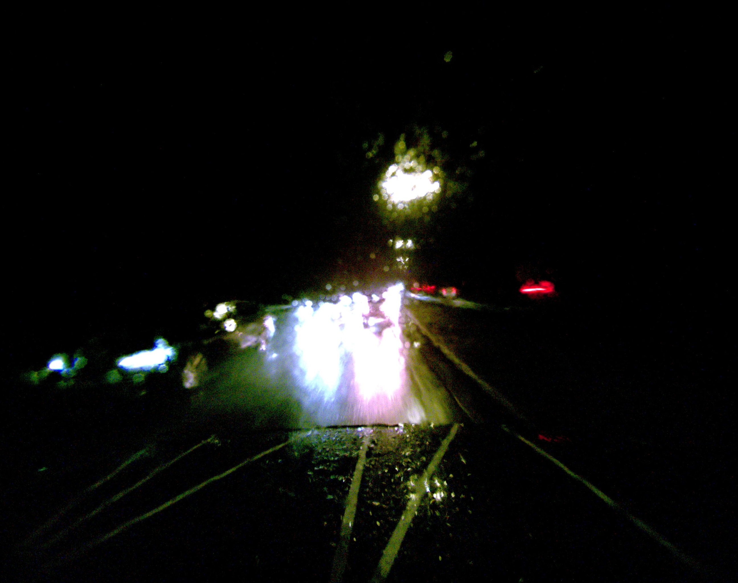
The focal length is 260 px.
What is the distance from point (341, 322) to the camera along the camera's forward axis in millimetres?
14585

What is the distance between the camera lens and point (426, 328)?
10104mm

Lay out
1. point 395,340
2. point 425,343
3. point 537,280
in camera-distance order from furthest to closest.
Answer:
point 537,280
point 395,340
point 425,343

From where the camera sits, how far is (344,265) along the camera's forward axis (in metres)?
72.5

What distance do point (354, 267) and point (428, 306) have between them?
56.8 m

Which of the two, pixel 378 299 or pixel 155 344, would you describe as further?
pixel 378 299

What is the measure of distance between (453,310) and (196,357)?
10270 millimetres

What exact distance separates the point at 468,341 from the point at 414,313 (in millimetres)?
8076

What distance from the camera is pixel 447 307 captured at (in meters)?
13.9

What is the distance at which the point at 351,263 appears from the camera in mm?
70823

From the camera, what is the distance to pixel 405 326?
38.5 feet

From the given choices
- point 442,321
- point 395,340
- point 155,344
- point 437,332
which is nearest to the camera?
point 155,344

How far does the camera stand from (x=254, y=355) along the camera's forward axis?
22.3ft

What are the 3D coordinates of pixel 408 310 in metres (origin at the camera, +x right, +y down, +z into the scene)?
(2.62, 1.12, 17.68)

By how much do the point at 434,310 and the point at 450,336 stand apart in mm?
6941

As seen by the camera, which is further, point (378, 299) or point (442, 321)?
point (378, 299)

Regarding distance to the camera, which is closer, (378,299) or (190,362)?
(190,362)

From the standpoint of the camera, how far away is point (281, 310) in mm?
24254

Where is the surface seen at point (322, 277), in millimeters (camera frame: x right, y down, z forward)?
(-9858, -3369, 53507)

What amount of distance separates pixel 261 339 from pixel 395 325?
6.16m

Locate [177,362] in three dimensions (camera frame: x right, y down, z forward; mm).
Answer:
(-3055, 1076, 4095)

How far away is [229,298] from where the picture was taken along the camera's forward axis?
24747 millimetres

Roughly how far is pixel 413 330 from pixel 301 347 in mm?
4560
